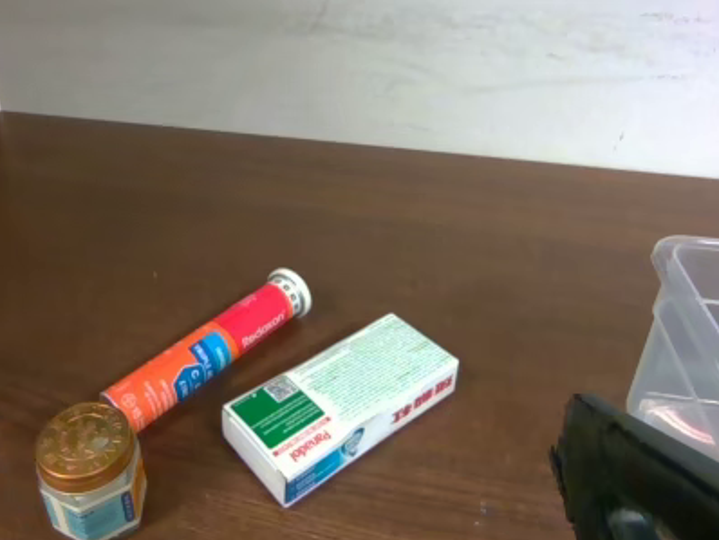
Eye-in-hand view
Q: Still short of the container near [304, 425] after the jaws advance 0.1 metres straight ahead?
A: yes
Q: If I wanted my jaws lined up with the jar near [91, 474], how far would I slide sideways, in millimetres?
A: 73 millimetres to the left to line up with the jar near [91, 474].
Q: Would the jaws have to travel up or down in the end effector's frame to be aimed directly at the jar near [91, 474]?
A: In the tool frame, the vertical direction toward the jar near [91, 474] is down.
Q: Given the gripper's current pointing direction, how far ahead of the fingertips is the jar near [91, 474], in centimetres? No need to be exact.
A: Estimated 9 centimetres.
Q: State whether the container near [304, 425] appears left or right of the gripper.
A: Right, that's it.
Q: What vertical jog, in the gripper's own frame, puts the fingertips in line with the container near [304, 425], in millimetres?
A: The up/down offset of the container near [304, 425] from the tool axis, in gripper coordinates, is 135 millimetres down.
